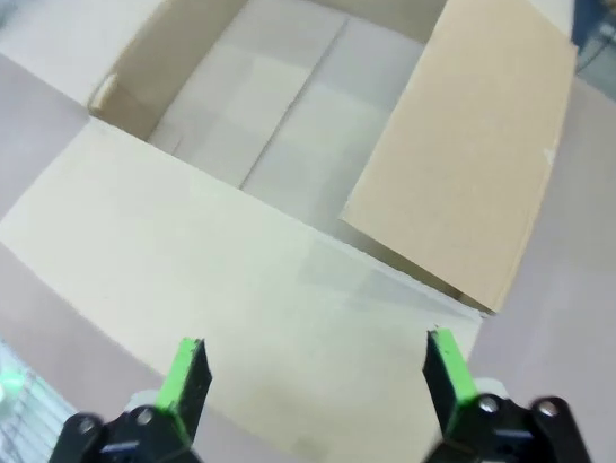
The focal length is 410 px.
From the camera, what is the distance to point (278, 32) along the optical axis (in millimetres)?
408

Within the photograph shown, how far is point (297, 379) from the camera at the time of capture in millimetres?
224

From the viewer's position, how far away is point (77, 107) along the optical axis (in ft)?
1.383

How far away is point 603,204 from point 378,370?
309mm

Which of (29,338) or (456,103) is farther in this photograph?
(29,338)

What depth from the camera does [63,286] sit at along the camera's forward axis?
0.774 feet

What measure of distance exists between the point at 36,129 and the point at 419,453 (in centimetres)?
52.7

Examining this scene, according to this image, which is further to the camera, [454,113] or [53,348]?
[53,348]

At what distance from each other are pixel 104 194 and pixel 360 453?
0.798ft

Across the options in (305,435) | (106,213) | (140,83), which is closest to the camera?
(305,435)

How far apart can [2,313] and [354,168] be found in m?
0.434

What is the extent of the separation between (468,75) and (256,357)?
0.725 ft

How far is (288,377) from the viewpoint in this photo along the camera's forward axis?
224 mm

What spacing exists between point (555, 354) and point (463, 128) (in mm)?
244

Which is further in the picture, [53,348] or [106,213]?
[53,348]

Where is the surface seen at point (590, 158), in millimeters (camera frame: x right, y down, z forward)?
(300, -76, 356)

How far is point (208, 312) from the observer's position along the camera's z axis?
0.782 feet

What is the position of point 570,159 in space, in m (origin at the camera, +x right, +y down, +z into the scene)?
(0.272, -0.073, 0.358)

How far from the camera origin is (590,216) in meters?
0.345

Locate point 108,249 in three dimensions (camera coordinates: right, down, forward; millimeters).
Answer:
(-134, 12, 253)

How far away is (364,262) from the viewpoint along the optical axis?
0.846ft

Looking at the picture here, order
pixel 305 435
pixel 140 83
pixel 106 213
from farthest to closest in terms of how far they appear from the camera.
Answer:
pixel 140 83 → pixel 106 213 → pixel 305 435

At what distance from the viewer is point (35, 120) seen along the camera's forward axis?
0.427 meters
